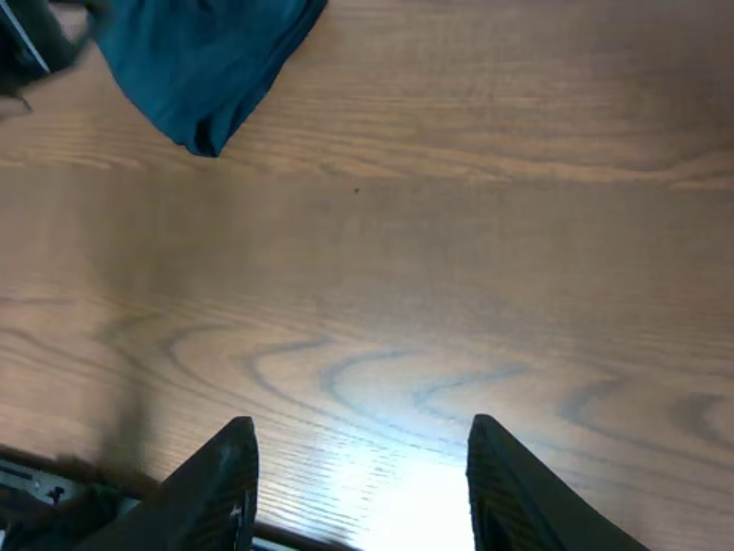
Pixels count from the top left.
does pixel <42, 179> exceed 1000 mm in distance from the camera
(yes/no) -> No
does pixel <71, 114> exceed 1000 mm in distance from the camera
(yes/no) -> No
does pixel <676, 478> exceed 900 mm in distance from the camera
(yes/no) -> No
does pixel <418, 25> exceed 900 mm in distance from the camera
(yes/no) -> No
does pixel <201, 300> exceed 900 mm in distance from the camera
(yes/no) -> No
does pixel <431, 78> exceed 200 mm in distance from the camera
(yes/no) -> Yes
